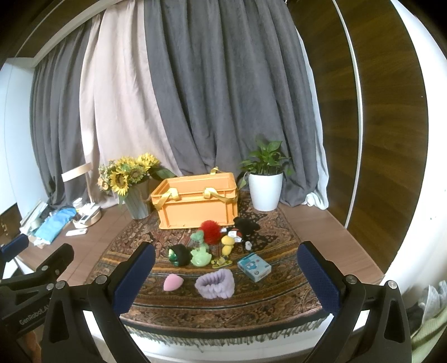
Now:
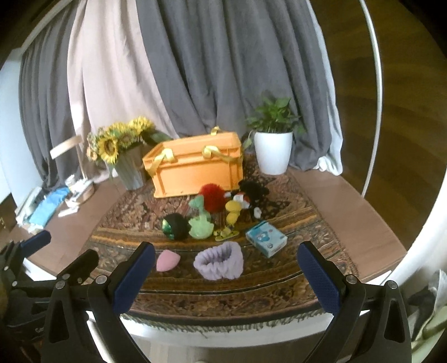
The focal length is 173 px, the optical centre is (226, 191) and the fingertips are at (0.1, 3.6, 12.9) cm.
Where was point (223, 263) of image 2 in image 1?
[218, 285]
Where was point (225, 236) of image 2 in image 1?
[220, 264]
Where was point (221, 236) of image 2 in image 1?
[217, 264]
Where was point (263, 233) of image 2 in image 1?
[252, 262]
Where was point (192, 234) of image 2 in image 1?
[193, 262]
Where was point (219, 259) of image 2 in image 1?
[215, 281]
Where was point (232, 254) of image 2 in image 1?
[226, 278]
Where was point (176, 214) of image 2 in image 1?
[181, 245]
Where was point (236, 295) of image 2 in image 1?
[228, 310]
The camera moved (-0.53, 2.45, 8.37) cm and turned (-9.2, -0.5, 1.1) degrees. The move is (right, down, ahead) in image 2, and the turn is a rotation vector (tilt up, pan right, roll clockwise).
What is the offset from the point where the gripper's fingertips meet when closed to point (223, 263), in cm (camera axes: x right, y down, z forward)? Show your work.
Match in image 1: (218, 285)
Lens distortion: too large to triangulate
Depth ~ 26.9 cm
Right of the camera ~ -0.5 cm
Down from the camera ~ 11.9 cm
From the fingertips = (right, down, depth) - fingertips = (-0.5, 11.9, 26.9) - (0.1, 3.6, 12.9) = (-0.6, 8.3, 14.0) cm
Is that point where the fingertips would close? no
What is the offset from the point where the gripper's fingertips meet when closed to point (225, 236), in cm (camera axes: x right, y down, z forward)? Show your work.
Match in image 1: (220, 264)
Lens distortion: small
Without the rotation = (220, 264) rotated by (9.2, 0.5, -1.1) degrees = (223, 233)
Parallax in y = 233 - 236 = -3 px, too small to triangulate
Depth ~ 35.3 cm
Right of the camera ~ -0.2 cm
Down from the camera ~ 9.4 cm
From the fingertips = (right, down, depth) - fingertips = (-0.2, 9.4, 35.3) - (0.1, 3.6, 12.9) = (-0.3, 5.8, 22.4) cm
Is that point where the fingertips would close? no
